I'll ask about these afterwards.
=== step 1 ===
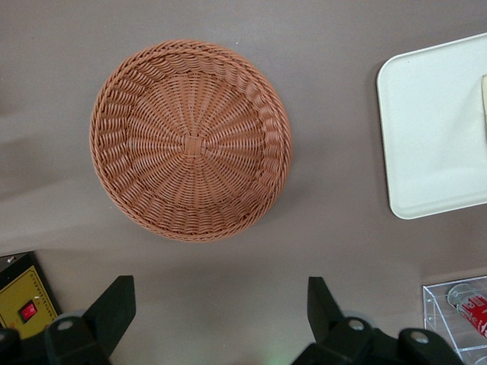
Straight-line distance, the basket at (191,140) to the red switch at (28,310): 407 mm.
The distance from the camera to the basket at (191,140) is 457 mm.
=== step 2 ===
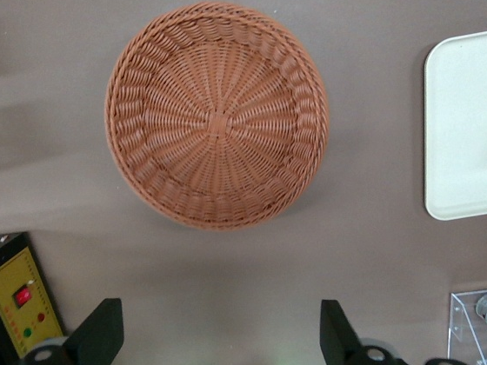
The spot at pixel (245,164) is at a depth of 499 mm.
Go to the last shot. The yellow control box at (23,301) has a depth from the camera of 520 mm.
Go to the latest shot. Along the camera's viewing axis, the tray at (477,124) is 485 mm out.
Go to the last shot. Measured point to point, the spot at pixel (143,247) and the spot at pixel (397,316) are 464 mm apart.
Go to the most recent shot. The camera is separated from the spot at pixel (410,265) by 556 mm.
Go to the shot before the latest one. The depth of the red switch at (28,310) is 503 mm.
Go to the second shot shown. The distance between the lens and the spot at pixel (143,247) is 560 mm.
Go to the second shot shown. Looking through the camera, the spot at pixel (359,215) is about 533 mm away.
